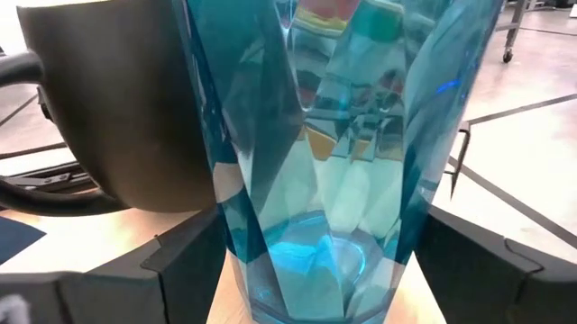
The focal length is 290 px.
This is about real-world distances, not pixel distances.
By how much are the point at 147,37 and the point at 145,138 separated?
0.132ft

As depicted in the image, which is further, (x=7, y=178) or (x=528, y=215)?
(x=528, y=215)

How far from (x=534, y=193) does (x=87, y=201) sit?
1856mm

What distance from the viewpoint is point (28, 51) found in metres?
0.111

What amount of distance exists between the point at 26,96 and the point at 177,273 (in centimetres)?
515.1

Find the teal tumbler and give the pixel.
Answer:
(325,154)

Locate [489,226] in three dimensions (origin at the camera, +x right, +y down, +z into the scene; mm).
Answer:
(893, 276, 1290)

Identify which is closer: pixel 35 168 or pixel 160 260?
pixel 160 260

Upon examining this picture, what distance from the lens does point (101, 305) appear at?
4.4 cm

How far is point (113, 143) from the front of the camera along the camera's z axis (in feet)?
0.408

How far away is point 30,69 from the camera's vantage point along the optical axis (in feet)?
0.355

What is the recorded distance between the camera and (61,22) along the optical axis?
10.0 cm

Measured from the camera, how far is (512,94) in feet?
7.829

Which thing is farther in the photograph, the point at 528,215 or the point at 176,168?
the point at 528,215

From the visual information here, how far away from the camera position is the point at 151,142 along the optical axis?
0.405 ft

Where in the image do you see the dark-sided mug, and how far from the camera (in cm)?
[118, 99], 11.2 cm

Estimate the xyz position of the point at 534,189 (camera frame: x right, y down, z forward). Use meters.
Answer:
(1.235, 0.126, 1.459)

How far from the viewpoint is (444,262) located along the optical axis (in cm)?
8.2

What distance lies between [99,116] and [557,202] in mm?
1858
